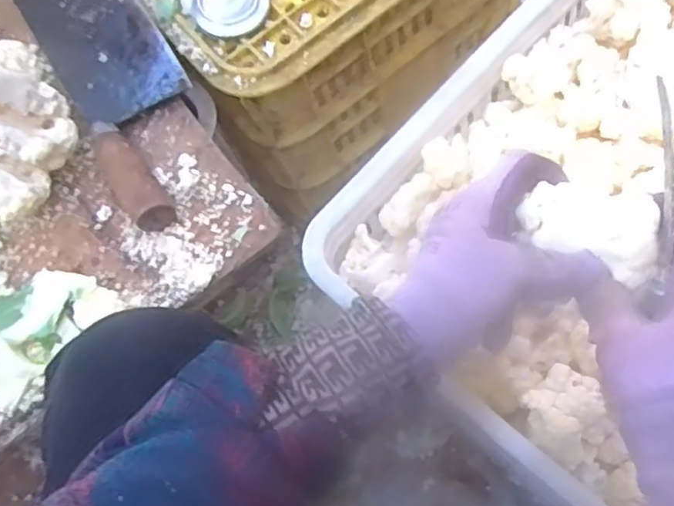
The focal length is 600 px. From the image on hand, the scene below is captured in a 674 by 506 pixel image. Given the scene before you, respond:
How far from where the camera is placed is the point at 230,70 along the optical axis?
0.568 meters

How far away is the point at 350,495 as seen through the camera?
0.676 m

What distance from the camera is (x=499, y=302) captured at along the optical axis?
282mm

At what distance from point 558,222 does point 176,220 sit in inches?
12.39

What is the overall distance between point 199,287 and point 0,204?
0.149 m

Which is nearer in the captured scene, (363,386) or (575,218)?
(363,386)

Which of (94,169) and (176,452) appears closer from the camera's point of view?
(176,452)

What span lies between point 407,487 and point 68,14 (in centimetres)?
54.9

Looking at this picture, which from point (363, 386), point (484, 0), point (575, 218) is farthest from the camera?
point (484, 0)

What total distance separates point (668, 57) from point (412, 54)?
24.8 centimetres

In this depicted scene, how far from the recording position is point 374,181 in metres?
0.495

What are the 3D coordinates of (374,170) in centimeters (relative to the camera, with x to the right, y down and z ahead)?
(3.5, -6.2, 49.4)

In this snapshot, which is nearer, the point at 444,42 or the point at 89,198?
the point at 89,198

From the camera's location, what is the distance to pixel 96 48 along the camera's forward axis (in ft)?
1.907

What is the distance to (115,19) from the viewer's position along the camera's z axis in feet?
1.948

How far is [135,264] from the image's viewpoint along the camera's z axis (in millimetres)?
509

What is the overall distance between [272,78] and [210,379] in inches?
13.20

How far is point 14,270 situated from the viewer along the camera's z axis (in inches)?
20.84

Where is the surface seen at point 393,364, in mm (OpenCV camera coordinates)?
(27, 52, 274)

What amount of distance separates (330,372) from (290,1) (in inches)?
16.28

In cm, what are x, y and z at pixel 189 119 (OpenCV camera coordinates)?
(-11.3, -10.3, 55.3)

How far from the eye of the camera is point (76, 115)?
55.9 cm

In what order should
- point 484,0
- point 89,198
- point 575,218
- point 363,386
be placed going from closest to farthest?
1. point 363,386
2. point 575,218
3. point 89,198
4. point 484,0
